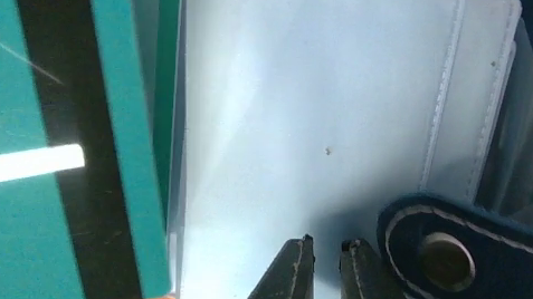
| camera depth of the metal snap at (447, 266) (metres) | 0.072 |
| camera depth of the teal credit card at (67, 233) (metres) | 0.091 |
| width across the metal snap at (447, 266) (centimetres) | 1.0 |
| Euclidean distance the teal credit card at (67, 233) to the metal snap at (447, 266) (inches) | 3.0 |
